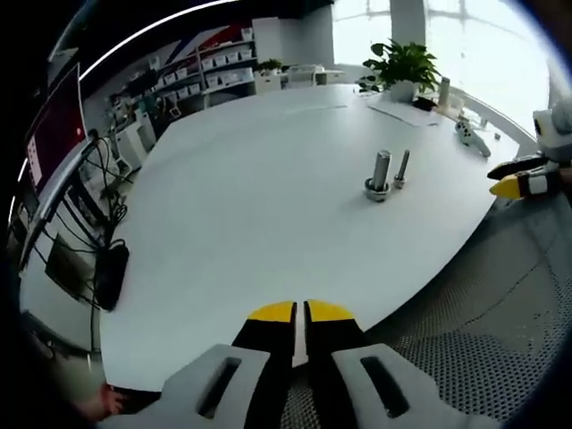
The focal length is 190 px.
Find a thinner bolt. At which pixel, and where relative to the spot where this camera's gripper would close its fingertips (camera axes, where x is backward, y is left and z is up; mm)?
[402,168], offset (-118, -161, 123)

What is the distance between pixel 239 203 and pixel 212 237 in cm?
6.7

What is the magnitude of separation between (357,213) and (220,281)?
184mm

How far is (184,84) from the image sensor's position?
312.4 centimetres

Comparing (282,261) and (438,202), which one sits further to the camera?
(438,202)

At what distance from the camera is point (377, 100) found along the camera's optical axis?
683 millimetres

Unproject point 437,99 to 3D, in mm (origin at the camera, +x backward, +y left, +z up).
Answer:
(-725, -856, 711)

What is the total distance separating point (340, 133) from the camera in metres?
0.414

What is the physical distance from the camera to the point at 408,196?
0.816 feet

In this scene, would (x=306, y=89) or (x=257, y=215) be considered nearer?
(x=257, y=215)

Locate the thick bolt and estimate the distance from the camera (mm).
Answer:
(381,170), 215 mm

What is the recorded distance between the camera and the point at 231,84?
232.3 cm

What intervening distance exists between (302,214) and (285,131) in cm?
29.3

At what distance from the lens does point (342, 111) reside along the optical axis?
0.557 metres

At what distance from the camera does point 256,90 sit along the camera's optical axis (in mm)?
2432

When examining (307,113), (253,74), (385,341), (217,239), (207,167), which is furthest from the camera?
(253,74)

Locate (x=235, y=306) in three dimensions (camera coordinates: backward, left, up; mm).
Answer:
(-166, 59, -87)

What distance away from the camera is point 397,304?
0.150m

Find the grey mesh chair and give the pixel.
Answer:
(483, 313)

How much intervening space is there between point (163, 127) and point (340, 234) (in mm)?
4526
